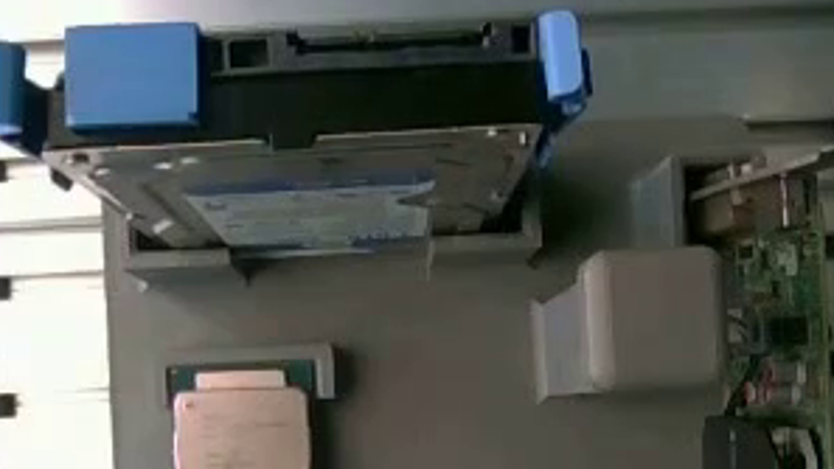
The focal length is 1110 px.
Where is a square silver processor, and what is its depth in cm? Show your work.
Location: (237, 422)
Endpoints: (175, 449), (310, 449)
Size in pixels = 310 - 175 = 135 px
Physical size ~ 4.3 cm
Distance from the camera = focal length * physical size / size in pixels = 1110 * 4.3 / 135 = 35.4 cm
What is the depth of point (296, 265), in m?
0.365
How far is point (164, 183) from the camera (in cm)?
24.5
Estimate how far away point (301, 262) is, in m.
0.365
